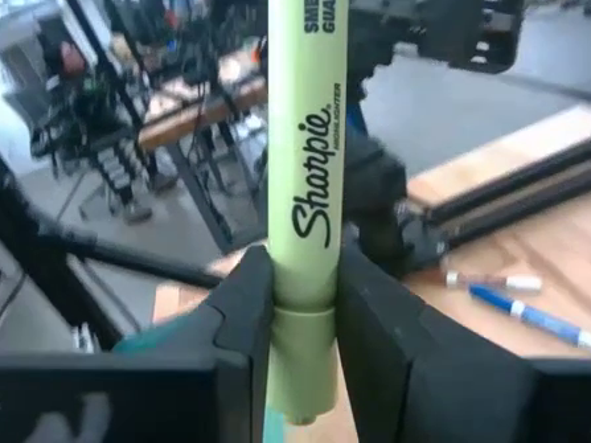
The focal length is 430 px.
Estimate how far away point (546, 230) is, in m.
0.489
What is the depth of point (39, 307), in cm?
274.3
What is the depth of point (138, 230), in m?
2.966
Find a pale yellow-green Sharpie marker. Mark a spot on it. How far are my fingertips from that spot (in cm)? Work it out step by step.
Where the fingertips would meet: pixel (305, 277), depth ≈ 10.9 cm
Pale yellow-green Sharpie marker: pixel (304, 165), depth ≈ 9.3 cm
Ahead = object depth - fingertip depth = 9.3 - 10.9 = -1.6 cm
Right of the fingertips ≈ -0.2 cm
Down from the fingertips ≈ -2.7 cm
Straight-line distance = √(ahead² + right² + down²) = √((-1.6)² + (-0.2)² + (-2.7)²) = 3.1 cm
